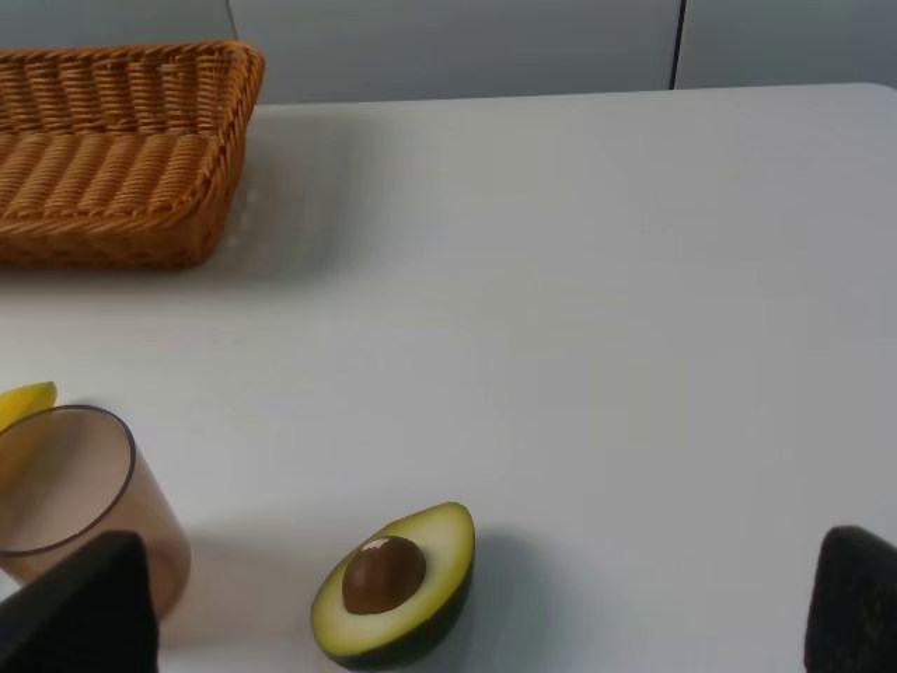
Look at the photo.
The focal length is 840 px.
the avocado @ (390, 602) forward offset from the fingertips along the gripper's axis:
18.2 centimeters
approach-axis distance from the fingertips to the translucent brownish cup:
22.4 centimeters
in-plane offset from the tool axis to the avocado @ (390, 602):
left: 2.7 centimeters, down: 15.8 centimeters
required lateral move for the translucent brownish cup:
left
